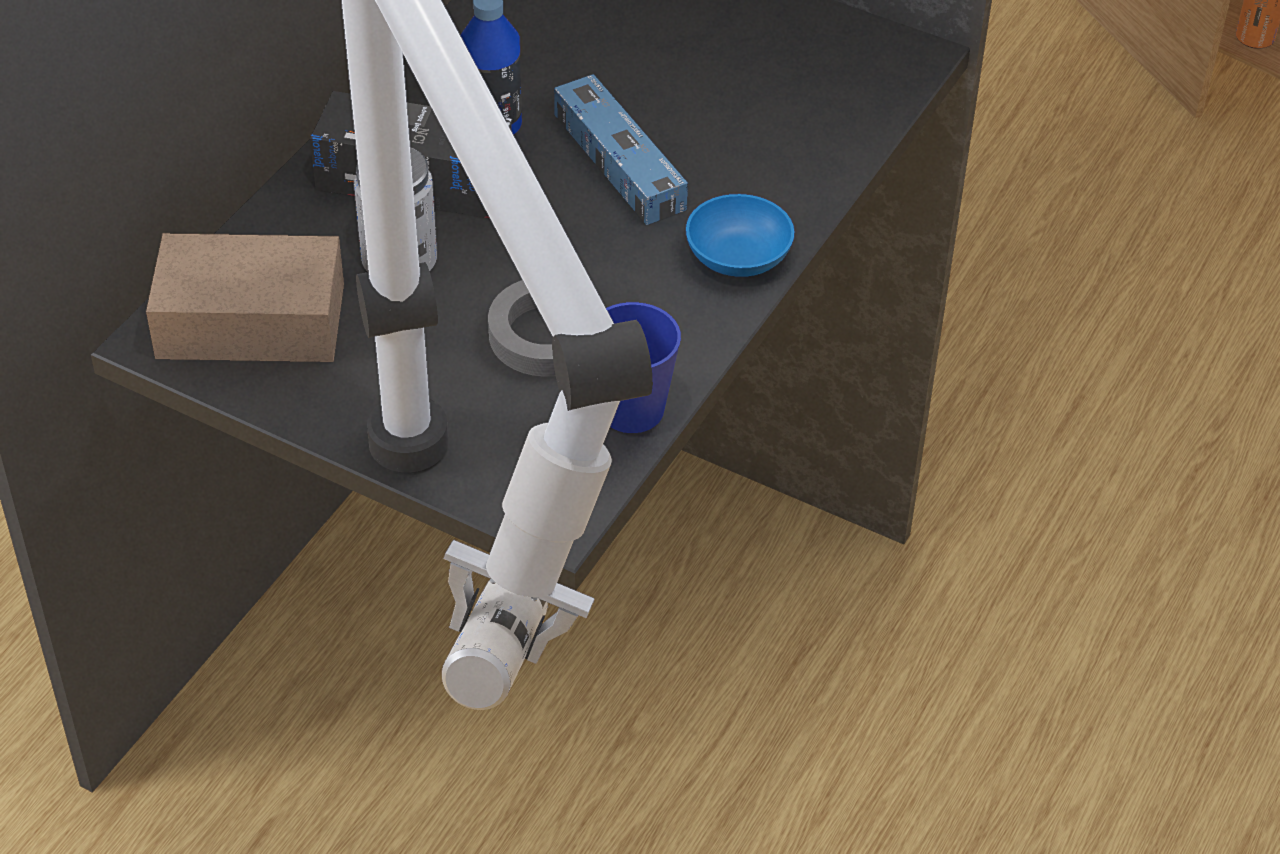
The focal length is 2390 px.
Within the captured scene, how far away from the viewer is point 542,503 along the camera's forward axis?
1761mm

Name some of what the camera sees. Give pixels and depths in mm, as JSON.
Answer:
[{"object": "can", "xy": [491, 647], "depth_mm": 1794}, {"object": "box", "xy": [620, 149], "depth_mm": 2468}]

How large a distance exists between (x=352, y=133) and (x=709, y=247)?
0.382m

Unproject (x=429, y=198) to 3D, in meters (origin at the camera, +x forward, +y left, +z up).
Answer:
(2.327, 0.205, 0.223)

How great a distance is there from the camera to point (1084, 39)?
4.040 meters

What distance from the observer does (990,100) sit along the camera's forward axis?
392.7 cm

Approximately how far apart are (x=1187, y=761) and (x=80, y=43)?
64.39 inches

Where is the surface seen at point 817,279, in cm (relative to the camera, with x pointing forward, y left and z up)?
(302.1, -22.5, 18.7)

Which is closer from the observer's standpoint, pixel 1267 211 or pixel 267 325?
pixel 267 325

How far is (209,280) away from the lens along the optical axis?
2288mm

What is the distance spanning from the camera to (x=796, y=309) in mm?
3077

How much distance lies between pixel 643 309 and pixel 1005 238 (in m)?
1.588

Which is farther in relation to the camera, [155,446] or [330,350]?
[155,446]

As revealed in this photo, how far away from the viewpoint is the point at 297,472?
3.156 metres

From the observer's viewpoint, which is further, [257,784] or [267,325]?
[257,784]

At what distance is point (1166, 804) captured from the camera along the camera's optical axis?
9.835 feet

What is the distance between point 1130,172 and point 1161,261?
0.679 ft

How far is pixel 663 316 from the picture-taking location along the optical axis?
2.221m
